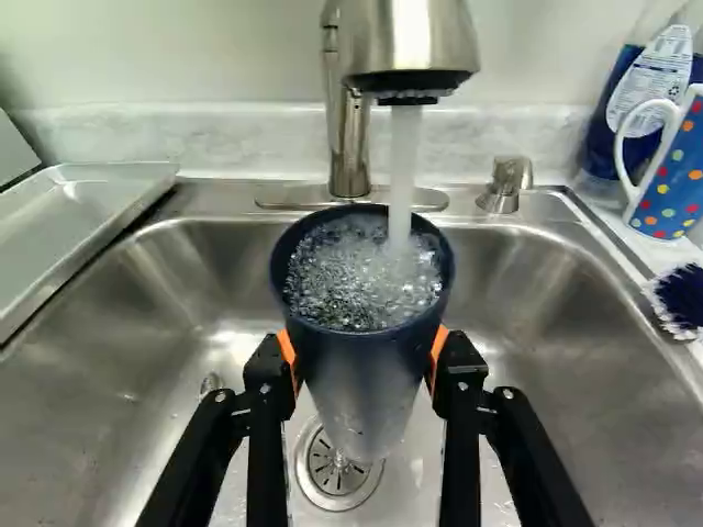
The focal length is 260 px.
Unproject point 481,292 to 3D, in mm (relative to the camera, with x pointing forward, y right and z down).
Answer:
(376, 173, 26)

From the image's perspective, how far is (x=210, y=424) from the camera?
107 mm

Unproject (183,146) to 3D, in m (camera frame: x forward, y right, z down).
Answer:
(0.396, -0.268, -0.194)

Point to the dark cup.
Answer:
[365, 368]

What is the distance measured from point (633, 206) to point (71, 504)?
26.41 inches

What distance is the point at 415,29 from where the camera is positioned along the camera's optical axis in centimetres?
8.3

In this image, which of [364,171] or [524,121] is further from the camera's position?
[524,121]

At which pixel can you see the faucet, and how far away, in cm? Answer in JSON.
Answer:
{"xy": [409, 42], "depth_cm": 8.3}

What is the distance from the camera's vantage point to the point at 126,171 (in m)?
0.396

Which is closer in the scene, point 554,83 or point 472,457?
point 472,457

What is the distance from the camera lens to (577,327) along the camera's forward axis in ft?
0.931

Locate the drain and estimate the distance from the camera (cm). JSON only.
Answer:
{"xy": [337, 473], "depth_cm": 32.8}

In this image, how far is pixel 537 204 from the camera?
1.146 ft

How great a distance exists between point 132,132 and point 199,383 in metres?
0.386

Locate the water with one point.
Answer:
(357,280)

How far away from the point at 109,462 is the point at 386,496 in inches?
12.21

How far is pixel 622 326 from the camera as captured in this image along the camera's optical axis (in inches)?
9.29

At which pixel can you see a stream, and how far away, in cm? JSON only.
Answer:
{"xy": [403, 181], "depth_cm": 11.8}

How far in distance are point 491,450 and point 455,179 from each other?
374 mm

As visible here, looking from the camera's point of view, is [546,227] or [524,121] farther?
[524,121]

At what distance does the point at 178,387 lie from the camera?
1.203 feet

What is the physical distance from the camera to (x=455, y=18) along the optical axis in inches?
3.36
